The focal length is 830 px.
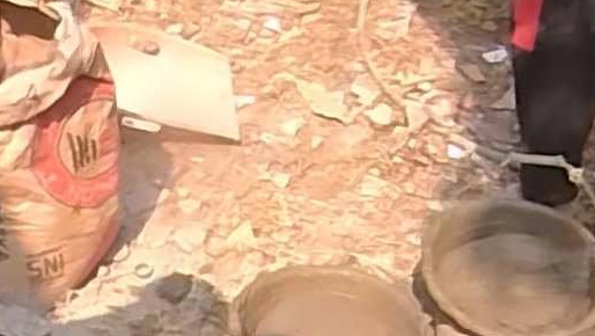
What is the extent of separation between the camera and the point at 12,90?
1.160m

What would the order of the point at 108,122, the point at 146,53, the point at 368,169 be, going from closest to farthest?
the point at 108,122 < the point at 368,169 < the point at 146,53

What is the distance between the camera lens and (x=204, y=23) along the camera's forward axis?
2.179 metres

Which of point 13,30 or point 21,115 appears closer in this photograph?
point 21,115

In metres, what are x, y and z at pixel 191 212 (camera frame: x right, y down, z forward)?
(-0.208, 0.087, 1.606)

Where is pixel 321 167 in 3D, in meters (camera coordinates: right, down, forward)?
(0.048, -0.001, 1.742)

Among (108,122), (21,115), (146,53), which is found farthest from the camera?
(146,53)

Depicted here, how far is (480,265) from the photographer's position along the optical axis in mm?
1285

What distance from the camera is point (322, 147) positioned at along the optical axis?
1.788 metres

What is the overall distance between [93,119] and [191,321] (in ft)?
1.232

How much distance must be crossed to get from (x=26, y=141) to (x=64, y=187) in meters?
0.107

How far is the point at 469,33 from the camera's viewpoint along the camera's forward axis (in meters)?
2.189

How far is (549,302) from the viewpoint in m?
1.219

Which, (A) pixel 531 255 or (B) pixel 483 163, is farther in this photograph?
(B) pixel 483 163

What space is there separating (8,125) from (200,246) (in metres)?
0.456

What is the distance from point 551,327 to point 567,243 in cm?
20.1

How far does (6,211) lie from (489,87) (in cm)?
116.8

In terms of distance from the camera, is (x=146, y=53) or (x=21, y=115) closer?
(x=21, y=115)

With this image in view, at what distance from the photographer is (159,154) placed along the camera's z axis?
5.744 ft

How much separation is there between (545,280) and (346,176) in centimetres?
54.7

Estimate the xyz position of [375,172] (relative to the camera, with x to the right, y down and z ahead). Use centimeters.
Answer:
(15.9, 0.8, 171.9)

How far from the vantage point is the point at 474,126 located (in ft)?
6.144

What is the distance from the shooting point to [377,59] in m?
2.061
